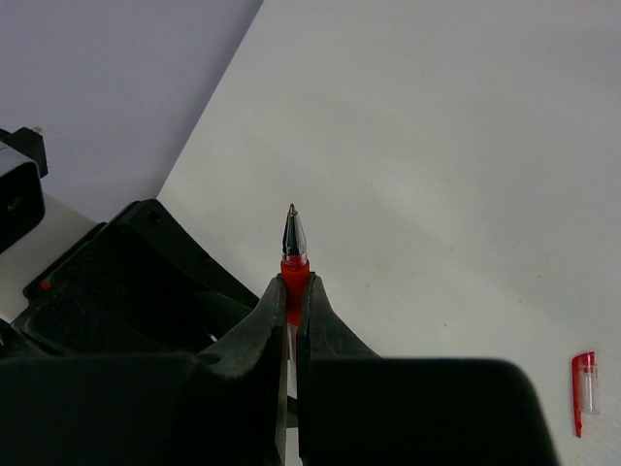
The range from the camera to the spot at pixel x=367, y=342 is thirty-three centimetres.
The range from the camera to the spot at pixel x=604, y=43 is twenty-eight centimetres.
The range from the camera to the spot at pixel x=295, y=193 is forty-three centimetres.
